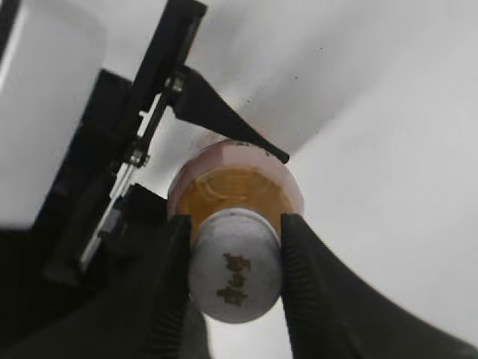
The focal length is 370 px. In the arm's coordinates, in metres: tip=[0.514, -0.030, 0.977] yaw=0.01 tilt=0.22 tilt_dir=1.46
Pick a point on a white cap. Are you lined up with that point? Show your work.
White cap: at (235, 266)
Spot straight below the gripper: (237, 242)
Offset right in the picture: about -0.001 m
Offset up in the picture: about -0.001 m
Picture right, in the arm's axes = (cos(yaw), sin(yaw)) = (cos(0.01), sin(0.01)) = (1.000, 0.010)
Picture up, in the arm's axes = (-sin(yaw), cos(yaw)) = (-0.010, 1.000)
Move = offset right * picture right + offset up * picture up = -0.001 * (1.000, 0.010) + (-0.001) * (-0.010, 1.000) = (-0.001, -0.001) m
Target = tip + move = (0.514, -0.030) + (-0.001, -0.001) = (0.513, -0.031) m
Distance to move = sqrt((-0.001)^2 + (-0.001)^2) = 0.001 m
Lined up (within 0.02 m)? 0.001 < 0.02, so yes
